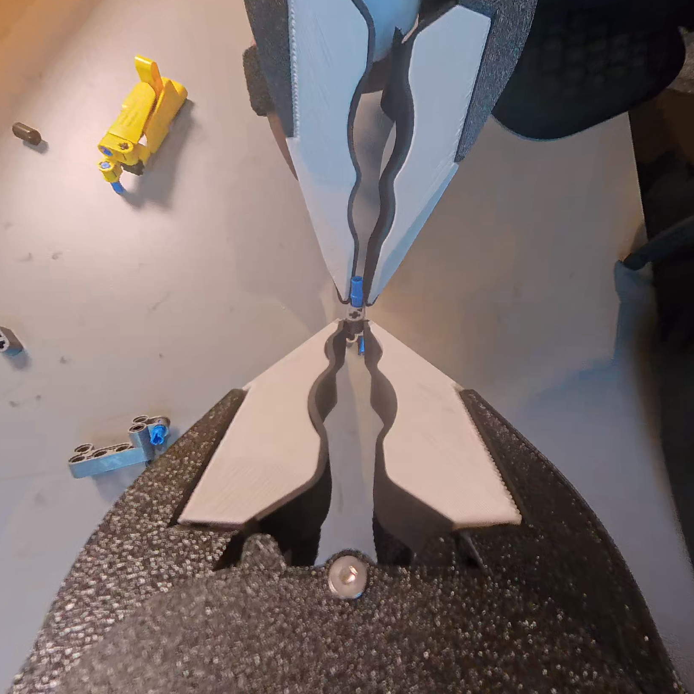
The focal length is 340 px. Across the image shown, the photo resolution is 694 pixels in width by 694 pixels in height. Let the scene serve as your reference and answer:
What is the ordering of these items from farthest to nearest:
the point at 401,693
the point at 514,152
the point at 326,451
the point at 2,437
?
the point at 514,152 → the point at 2,437 → the point at 326,451 → the point at 401,693

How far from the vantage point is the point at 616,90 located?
238 mm

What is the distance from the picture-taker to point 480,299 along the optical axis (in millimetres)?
209

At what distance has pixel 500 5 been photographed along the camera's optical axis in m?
0.112

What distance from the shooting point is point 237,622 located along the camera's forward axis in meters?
0.046

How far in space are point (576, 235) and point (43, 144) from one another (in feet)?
1.047

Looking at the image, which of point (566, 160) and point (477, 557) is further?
point (566, 160)

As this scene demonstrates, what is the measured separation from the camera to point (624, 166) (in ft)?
0.808

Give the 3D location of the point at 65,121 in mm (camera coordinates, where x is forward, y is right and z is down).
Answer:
(196, -152, -121)

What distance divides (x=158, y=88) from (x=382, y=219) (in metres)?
0.151

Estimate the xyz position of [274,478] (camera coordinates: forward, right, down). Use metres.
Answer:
(0.071, -0.015, 0.028)

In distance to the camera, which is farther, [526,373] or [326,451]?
[526,373]

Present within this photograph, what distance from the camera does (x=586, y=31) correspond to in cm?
23.5

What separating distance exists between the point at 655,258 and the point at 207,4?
1.051 ft

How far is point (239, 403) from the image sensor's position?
0.092 m

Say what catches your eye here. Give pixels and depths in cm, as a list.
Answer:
- counter [171,284]: 18.5 cm
- black bushing [27,133]: 18.4 cm
- yellow assembly [142,123]: 18.0 cm
- small grey connector [355,314]: 15.6 cm
- grey angled beam [120,447]: 15.6 cm

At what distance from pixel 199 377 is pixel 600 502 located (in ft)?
0.776

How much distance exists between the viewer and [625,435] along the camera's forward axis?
20.2 cm
